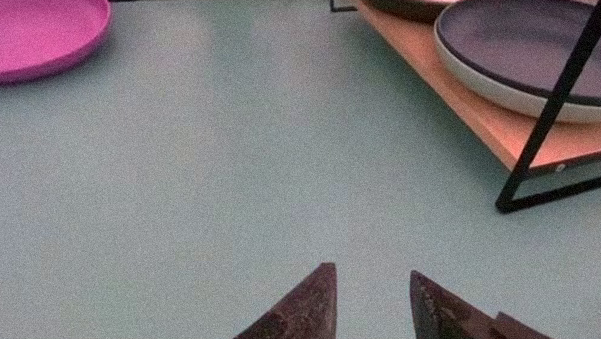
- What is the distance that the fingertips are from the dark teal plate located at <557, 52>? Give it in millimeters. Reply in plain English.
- Distance from the fingertips to the dark teal plate located at <557, 52>: 365 mm.
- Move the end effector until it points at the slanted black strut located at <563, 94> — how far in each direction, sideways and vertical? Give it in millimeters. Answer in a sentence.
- The end effector points straight at the slanted black strut located at <563, 94> after shifting 131 mm right and 39 mm up.
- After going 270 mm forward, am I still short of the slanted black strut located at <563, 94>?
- no
